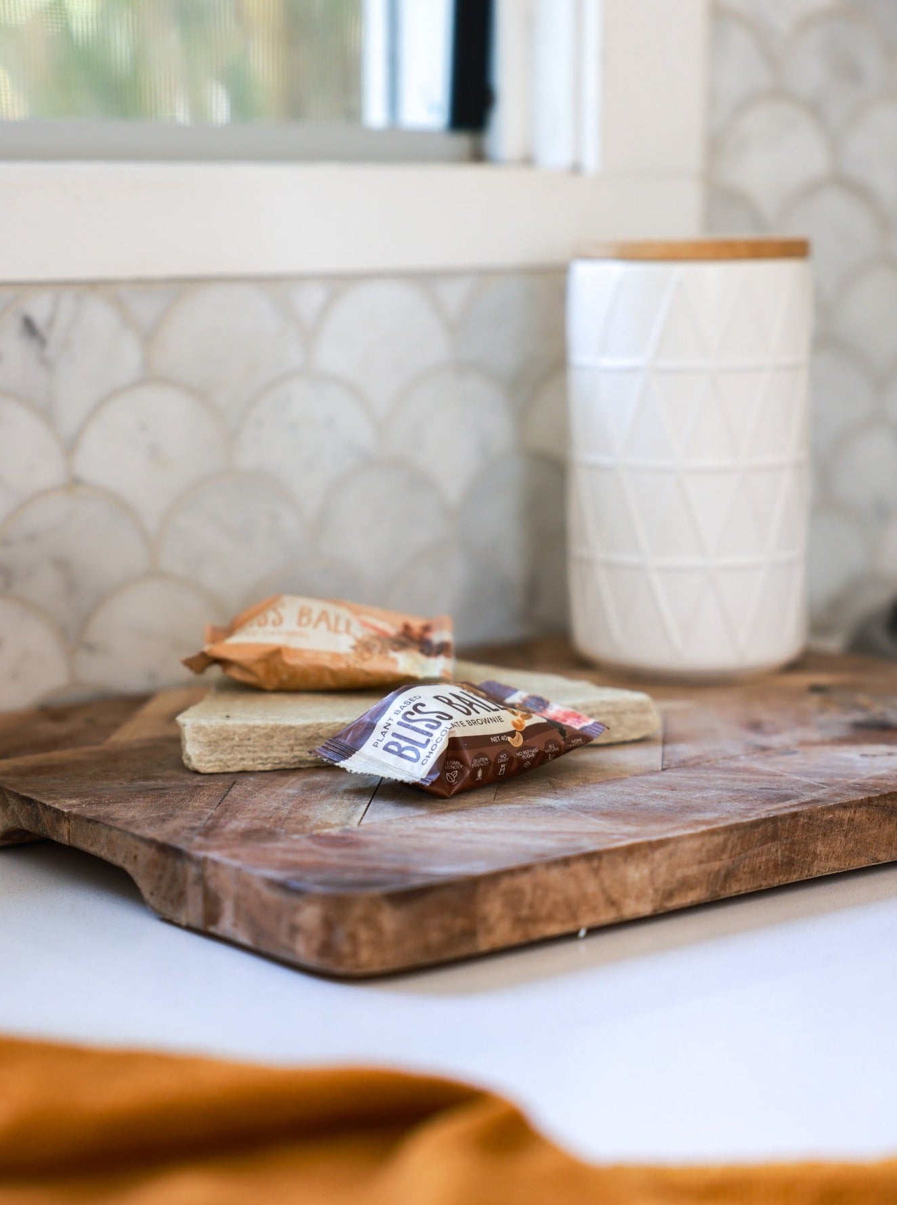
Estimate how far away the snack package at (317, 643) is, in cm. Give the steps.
Edge pixels: (184, 660), (452, 659)
Physical size: about 15.2 cm
Size in pixels = sqrt((452 - 184)^2 + (660 - 659)^2) = 268 px
Focal length: about 1450 px
Distance = focal length * physical size / size in pixels = 1450 * 15.2 / 268 = 82.2 cm
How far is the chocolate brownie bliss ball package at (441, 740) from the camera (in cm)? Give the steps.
Edge pixels: (324, 742), (602, 733)
Physical size: about 13.3 cm
Size in pixels = sqrt((602 - 324)^2 + (742 - 733)^2) = 278 px
Distance = focal length * physical size / size in pixels = 1450 * 13.3 / 278 = 69.4 cm
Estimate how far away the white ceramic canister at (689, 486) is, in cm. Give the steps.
Edge pixels: (695, 240), (695, 675)
Physical size: about 28.0 cm
Size in pixels = 675 - 240 = 435 px
Distance = focal length * physical size / size in pixels = 1450 * 28.0 / 435 = 93.3 cm
